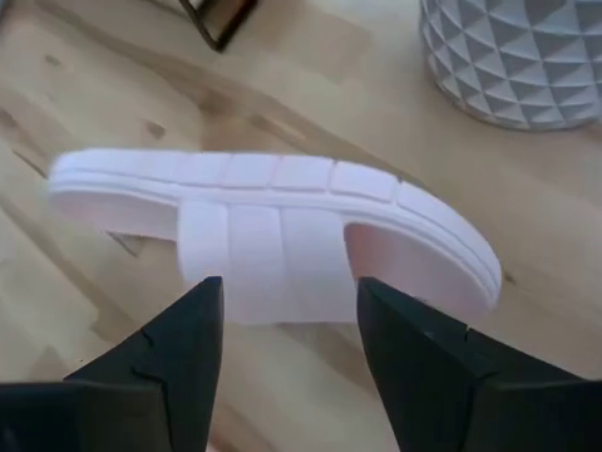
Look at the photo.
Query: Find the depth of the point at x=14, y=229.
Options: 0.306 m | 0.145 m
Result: 0.306 m
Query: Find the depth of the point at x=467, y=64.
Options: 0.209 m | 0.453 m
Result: 0.209 m
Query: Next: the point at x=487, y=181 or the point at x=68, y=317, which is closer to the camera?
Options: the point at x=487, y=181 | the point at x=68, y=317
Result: the point at x=487, y=181
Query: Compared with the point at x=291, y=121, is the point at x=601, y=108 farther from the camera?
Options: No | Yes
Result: No
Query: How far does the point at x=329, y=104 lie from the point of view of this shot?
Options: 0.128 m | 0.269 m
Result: 0.269 m
